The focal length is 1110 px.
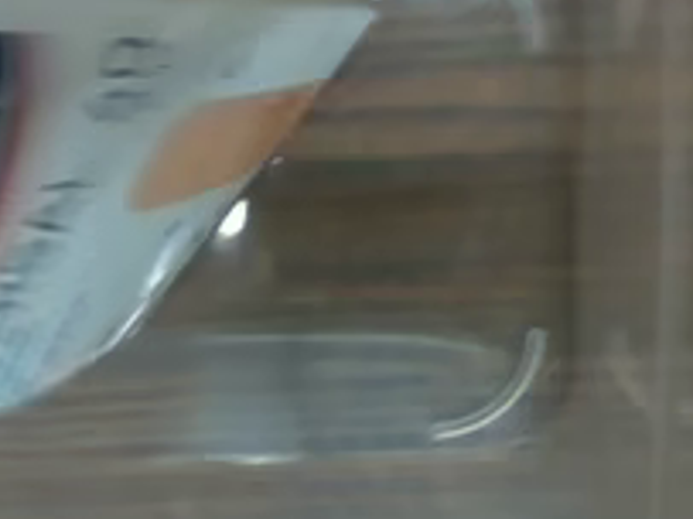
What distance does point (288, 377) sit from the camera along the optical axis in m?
0.232

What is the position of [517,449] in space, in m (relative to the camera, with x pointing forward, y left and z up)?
(0.233, -0.036, -0.040)

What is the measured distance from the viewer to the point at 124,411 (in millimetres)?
236

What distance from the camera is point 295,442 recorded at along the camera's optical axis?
0.772 feet

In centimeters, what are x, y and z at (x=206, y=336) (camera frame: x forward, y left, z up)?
(23.1, 2.9, -1.6)

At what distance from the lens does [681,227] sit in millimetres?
222

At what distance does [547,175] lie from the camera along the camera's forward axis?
0.221 meters

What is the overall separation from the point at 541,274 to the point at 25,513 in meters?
0.125

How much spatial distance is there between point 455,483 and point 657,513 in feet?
0.142

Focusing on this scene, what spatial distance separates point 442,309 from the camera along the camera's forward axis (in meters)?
0.228

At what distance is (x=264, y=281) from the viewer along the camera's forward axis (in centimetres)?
22.9

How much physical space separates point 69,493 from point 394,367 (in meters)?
0.078

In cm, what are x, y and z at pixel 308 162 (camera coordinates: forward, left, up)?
(22.3, 0.8, 1.9)

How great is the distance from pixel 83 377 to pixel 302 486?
0.053 m

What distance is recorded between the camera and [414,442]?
23.4 cm

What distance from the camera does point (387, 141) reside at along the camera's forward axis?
22.1cm

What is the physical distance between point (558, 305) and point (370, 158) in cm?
4.8
